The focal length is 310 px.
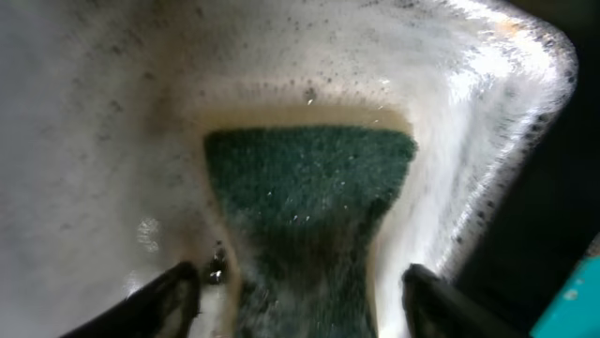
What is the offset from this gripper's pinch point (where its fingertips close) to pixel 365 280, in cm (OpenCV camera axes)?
(2.3, 0.4, 0.9)

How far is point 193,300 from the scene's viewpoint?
0.305 feet

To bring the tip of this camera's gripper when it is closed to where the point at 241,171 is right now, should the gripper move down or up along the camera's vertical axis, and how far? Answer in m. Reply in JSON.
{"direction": "up", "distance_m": 0.033}

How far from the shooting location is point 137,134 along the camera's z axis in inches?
3.31

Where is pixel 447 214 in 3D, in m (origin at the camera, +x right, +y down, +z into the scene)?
(0.052, 0.016, 0.108)

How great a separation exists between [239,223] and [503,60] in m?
0.095

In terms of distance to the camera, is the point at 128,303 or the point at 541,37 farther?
the point at 541,37

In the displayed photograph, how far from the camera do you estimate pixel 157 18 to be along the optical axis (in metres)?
0.076

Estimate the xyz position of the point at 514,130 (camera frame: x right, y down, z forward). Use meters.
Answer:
(0.071, -0.013, 0.101)

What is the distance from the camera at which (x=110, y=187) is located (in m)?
0.087

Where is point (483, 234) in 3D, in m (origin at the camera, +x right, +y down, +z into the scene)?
(0.067, 0.023, 0.110)

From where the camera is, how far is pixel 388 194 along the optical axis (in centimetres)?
9.7

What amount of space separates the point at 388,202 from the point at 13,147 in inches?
4.23

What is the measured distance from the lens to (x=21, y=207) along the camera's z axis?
85mm

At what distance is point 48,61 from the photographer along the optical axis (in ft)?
0.247

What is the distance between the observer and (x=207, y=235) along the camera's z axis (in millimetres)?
93

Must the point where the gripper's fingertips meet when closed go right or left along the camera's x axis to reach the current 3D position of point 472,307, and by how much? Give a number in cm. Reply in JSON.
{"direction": "right", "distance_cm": 3.8}

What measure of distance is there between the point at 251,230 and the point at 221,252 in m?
0.012

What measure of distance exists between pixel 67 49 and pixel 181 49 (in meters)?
0.027

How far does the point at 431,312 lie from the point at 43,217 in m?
0.109

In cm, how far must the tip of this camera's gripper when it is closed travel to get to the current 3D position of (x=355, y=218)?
2.6

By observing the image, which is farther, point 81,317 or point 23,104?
point 81,317

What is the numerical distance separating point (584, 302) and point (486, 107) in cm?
12.4

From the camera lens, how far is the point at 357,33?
8.4 centimetres

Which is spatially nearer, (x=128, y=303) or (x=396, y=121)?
(x=128, y=303)
